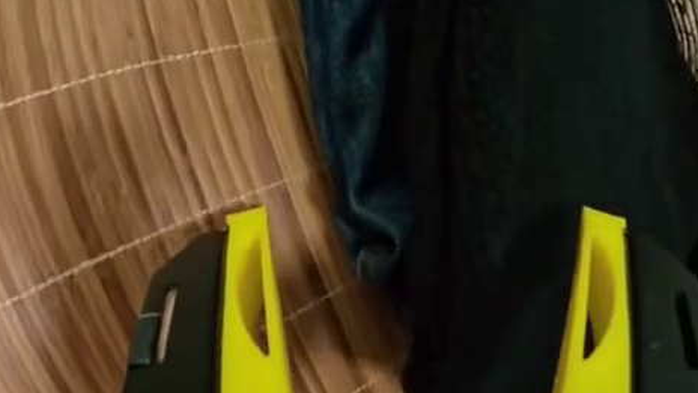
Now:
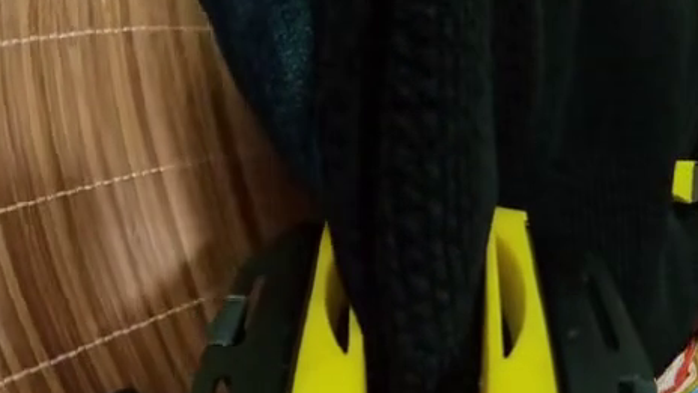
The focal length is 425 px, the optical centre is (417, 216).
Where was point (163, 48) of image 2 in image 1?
[59, 313]
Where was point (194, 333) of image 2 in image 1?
out of view
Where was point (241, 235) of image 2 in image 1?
out of view
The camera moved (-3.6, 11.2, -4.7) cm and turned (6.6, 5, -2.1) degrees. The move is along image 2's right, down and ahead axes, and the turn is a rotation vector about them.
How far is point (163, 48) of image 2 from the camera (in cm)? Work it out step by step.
Same point in image 1: (59, 313)
Lens distortion: too large to triangulate
Depth ≈ 14.9 cm
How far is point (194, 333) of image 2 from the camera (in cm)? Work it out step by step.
Same point in image 1: out of view, so can't triangulate
Depth ≈ 15.3 cm
